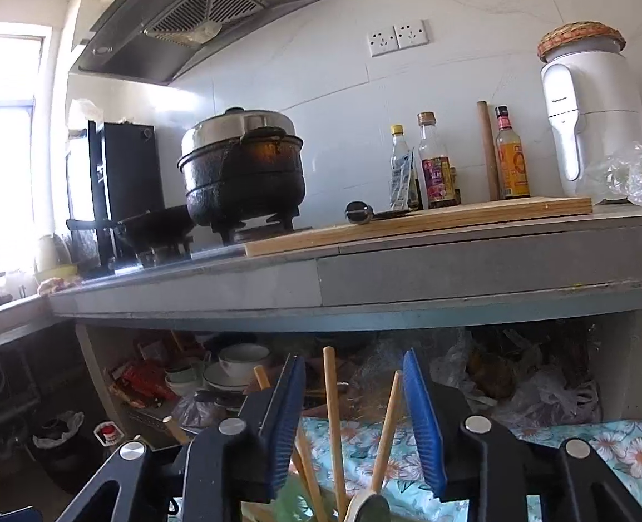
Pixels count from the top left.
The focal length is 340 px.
the spot at (154, 509) or the blackened pot at (242, 171) in front - The spot at (154, 509)
camera-to-grey counter at (522, 266) distance - 29 centimetres
depth to the white appliance at (594, 122) - 43 centimetres
depth excess of the spot at (348, 277) over the spot at (262, 458) - 31 centimetres
